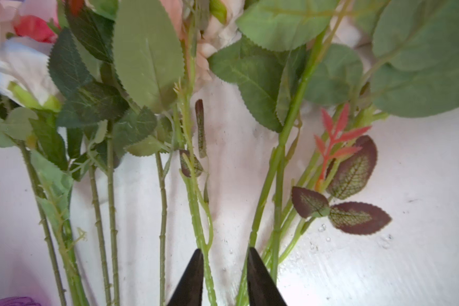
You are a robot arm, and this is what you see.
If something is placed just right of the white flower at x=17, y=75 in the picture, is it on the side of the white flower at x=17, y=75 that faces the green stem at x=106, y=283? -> Yes.
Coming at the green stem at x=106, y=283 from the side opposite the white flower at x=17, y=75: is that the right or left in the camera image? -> Right.
